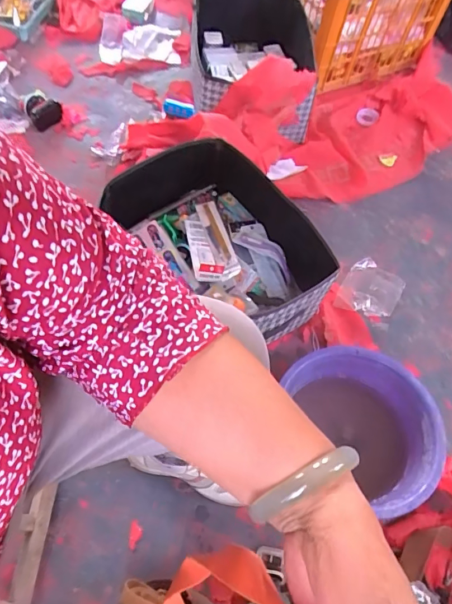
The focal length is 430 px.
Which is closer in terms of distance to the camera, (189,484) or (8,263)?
(8,263)

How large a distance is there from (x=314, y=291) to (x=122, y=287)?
1.821ft

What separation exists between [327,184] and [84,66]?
920mm

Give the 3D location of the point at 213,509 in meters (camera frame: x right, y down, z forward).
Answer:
(-0.022, 0.362, 0.715)

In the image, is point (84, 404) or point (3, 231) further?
point (84, 404)

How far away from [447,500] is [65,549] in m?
0.686

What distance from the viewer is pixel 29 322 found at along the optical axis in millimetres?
255

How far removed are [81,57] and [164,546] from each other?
5.173ft

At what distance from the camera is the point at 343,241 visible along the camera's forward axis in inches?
43.66

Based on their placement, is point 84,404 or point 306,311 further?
point 306,311

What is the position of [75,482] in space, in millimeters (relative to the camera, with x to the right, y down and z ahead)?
(-264, 318, 715)

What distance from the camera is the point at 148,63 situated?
5.050ft

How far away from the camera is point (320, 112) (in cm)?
136.1

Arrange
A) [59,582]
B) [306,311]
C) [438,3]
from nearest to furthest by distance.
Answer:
[59,582] < [306,311] < [438,3]

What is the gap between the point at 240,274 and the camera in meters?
0.903

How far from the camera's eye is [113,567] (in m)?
0.654

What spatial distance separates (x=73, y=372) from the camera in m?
0.309

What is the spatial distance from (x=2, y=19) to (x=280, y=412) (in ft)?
5.820

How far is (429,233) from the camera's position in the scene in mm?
1151

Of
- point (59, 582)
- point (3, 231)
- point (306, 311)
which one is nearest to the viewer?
point (3, 231)

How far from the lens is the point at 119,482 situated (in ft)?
2.369

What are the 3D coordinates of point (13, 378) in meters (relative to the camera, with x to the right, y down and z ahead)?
(-0.136, 0.049, 0.264)

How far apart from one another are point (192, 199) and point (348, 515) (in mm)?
916
